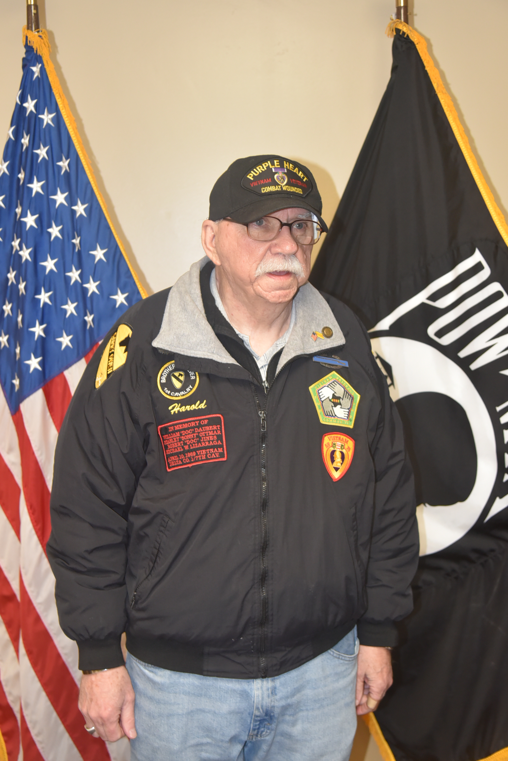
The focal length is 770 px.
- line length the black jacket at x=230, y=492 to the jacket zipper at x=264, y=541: 0.1 m
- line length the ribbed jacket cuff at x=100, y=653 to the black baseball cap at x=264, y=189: 0.9 m
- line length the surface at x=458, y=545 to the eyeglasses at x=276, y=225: 1.0 m
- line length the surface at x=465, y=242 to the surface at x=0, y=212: 1.1 m
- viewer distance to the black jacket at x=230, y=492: 1.3 m
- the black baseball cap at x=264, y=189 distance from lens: 1.4 m
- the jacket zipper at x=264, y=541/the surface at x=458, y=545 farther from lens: the surface at x=458, y=545
